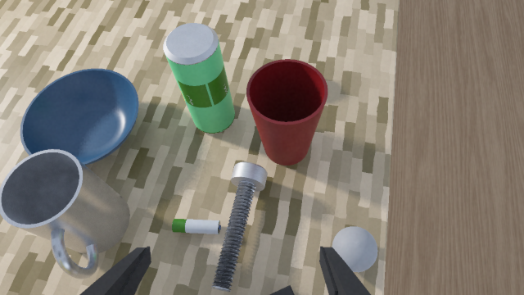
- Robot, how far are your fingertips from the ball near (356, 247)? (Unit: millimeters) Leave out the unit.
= 216
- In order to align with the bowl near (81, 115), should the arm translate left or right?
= left
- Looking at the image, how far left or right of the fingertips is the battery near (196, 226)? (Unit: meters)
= left by 0.058
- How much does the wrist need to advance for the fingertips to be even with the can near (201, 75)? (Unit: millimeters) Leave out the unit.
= 224
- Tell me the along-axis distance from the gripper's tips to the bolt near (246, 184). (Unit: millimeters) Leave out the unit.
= 231
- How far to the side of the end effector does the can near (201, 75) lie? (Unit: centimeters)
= left by 4.8
